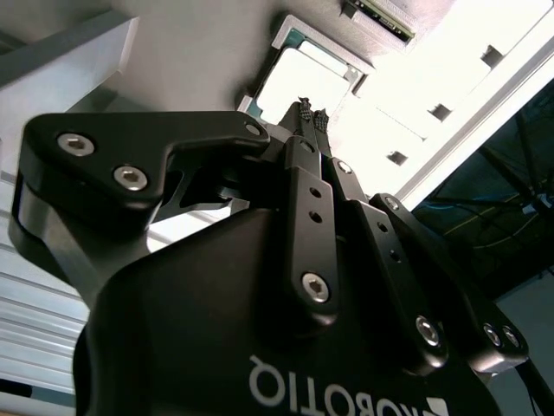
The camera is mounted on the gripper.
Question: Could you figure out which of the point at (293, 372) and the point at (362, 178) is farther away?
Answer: The point at (362, 178).

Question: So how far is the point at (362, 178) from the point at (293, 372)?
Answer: 20.7 cm.

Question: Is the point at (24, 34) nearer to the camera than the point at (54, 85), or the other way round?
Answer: The point at (54, 85).

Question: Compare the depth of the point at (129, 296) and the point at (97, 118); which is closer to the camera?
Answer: The point at (129, 296).

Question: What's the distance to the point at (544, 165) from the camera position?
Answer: 123.0 cm.

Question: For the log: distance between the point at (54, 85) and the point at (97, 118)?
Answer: 5.6 cm.

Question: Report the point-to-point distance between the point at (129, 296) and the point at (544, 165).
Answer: 154.9 cm.

